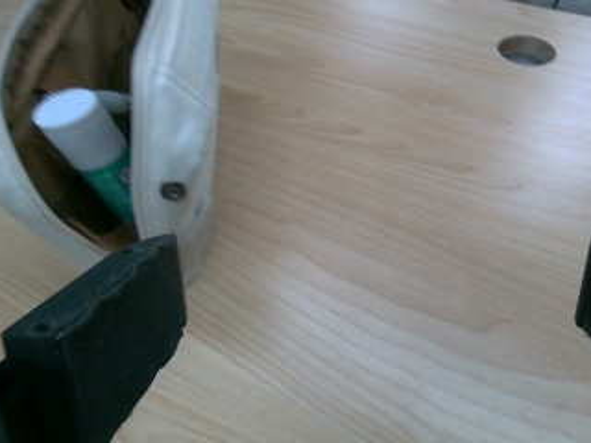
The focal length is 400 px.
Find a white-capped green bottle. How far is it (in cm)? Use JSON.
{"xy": [71, 117], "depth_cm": 16.1}
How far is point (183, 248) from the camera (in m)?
0.199
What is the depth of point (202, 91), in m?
0.176
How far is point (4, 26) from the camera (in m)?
0.410
